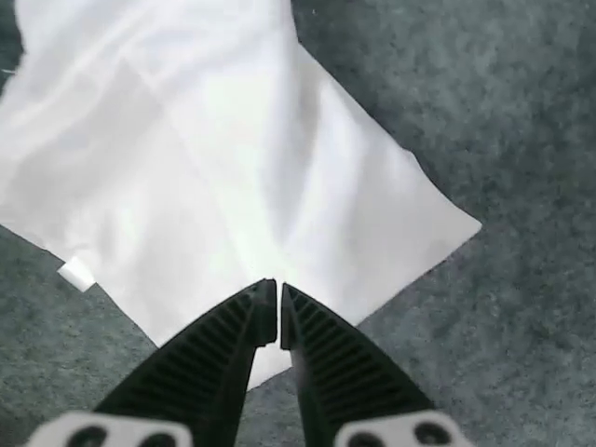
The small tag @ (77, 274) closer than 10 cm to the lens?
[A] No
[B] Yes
A
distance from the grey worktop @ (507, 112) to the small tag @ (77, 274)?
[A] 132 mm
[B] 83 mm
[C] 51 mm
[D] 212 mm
D
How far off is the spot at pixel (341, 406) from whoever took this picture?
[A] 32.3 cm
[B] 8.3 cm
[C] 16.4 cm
B
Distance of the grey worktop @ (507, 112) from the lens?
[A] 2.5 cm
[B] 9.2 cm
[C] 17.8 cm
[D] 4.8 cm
C
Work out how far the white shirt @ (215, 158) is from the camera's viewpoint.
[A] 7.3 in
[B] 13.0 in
A
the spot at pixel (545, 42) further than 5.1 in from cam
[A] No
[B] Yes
B
